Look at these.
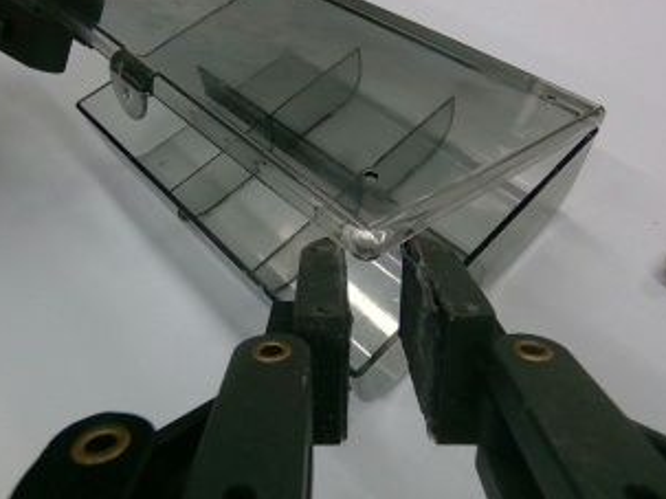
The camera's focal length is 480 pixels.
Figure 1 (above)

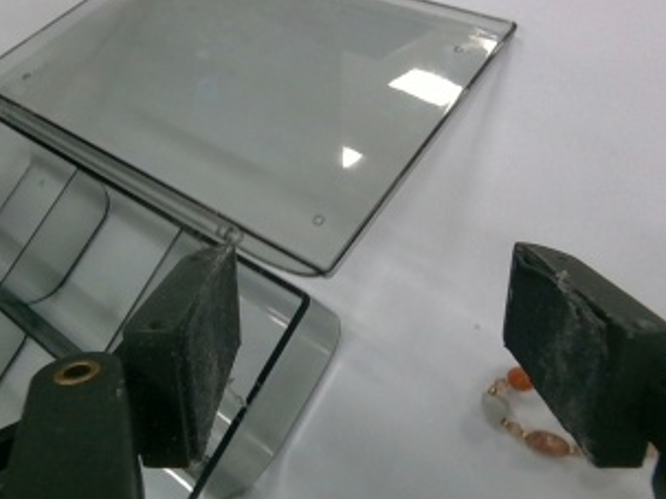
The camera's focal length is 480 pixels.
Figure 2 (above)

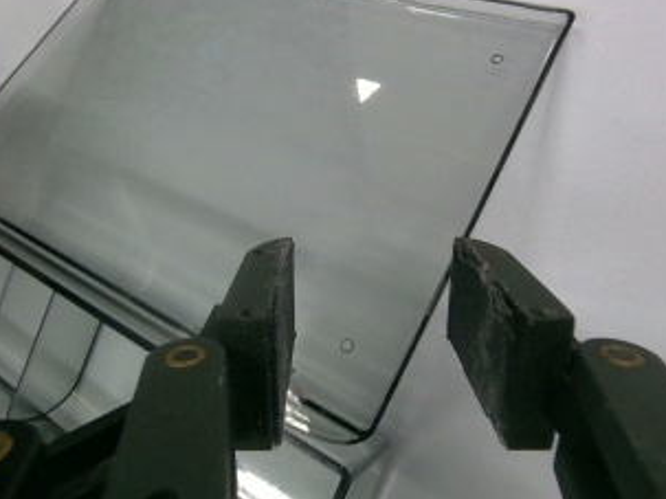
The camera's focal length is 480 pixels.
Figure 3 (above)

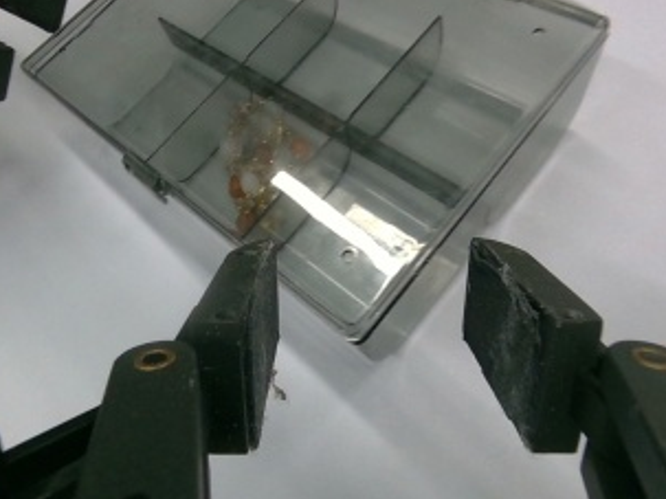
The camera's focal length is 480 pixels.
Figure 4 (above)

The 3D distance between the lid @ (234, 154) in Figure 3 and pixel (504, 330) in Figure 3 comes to 12.4 centimeters.
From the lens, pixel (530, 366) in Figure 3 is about 6.9 centimeters away.
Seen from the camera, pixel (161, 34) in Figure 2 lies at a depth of 23.2 centimeters.
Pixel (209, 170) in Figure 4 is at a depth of 21.3 centimeters.
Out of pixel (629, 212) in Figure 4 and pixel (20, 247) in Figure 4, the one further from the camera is pixel (20, 247) in Figure 4.
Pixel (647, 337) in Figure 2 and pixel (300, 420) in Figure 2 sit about 11.9 centimeters from each other.
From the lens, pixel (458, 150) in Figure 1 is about 21.5 centimeters away.
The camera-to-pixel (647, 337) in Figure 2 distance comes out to 6.3 centimeters.
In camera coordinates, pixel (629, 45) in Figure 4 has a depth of 19.3 centimeters.
